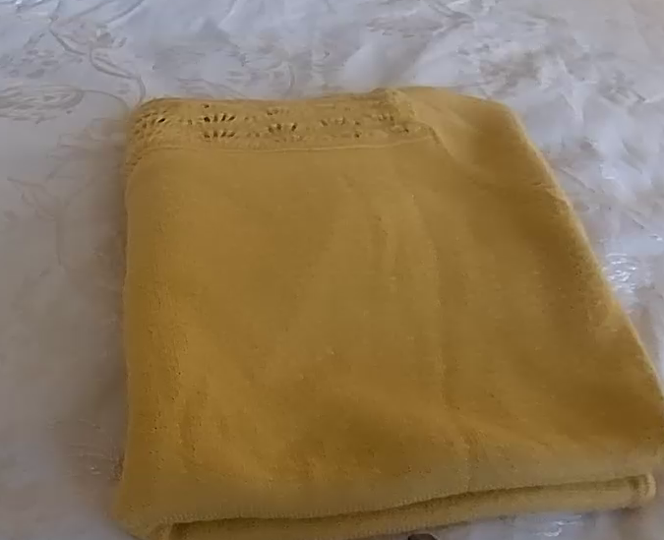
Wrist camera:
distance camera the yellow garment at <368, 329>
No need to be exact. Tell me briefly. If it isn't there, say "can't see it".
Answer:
Maybe 25 cm.
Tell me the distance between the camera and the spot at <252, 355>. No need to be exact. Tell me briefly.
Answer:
Somewhere near 23 cm.
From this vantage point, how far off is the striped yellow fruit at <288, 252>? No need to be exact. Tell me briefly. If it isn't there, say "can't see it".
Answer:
can't see it
